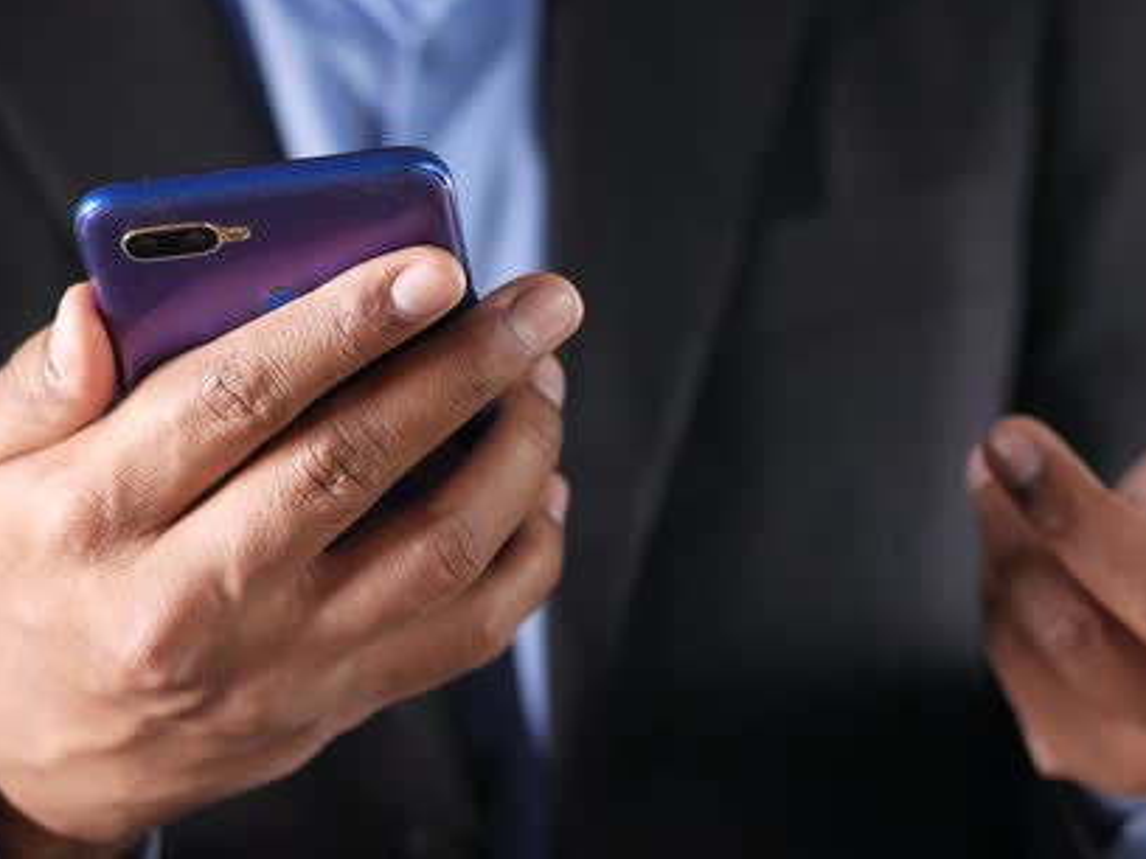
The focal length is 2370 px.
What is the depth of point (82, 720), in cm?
50.5
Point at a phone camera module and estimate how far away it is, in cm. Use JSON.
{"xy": [172, 242], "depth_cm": 47.1}
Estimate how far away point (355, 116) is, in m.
0.652
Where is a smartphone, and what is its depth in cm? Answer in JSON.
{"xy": [251, 242], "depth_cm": 47.4}
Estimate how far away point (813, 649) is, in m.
0.697
